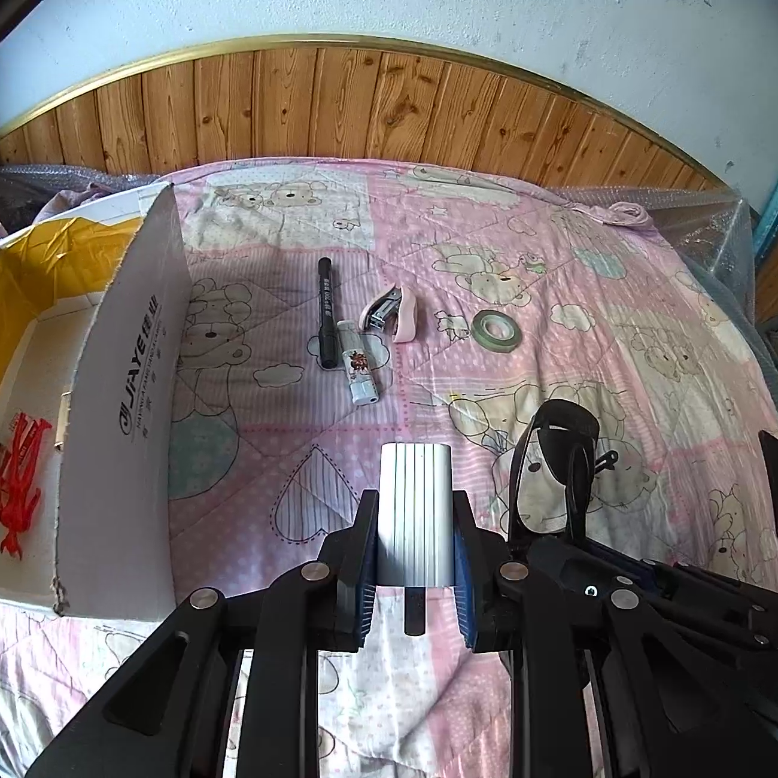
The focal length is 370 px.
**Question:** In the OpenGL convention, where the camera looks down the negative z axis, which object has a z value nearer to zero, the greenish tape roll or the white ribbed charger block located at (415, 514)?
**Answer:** The white ribbed charger block.

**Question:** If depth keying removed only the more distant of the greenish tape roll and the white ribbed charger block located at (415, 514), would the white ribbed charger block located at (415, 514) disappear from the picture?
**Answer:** No.

